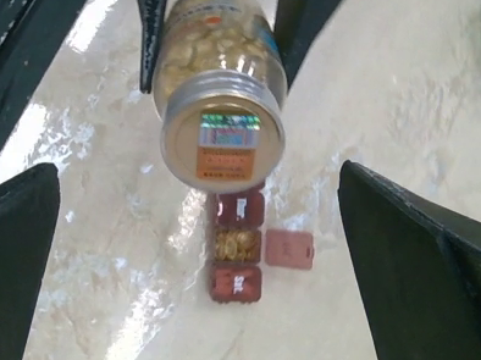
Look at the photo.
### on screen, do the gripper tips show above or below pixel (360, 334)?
Above.

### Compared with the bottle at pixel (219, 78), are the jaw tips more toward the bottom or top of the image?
Bottom.

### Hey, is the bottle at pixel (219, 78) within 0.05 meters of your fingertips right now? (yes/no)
Yes.

